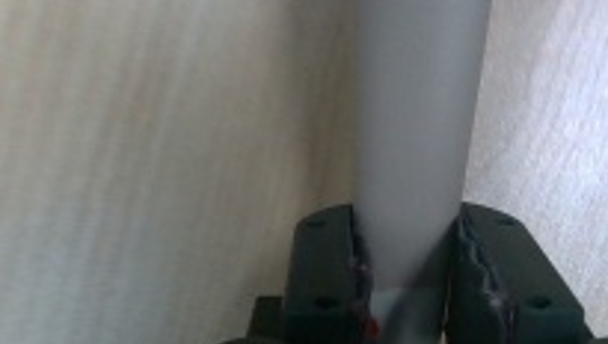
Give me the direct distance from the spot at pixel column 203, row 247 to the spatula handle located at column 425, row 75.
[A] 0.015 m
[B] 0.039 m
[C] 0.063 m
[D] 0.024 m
[C] 0.063 m
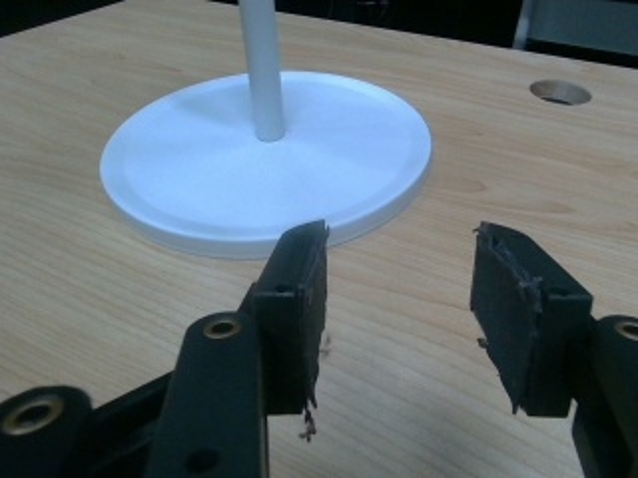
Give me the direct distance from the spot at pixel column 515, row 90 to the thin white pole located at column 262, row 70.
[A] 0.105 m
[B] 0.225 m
[B] 0.225 m
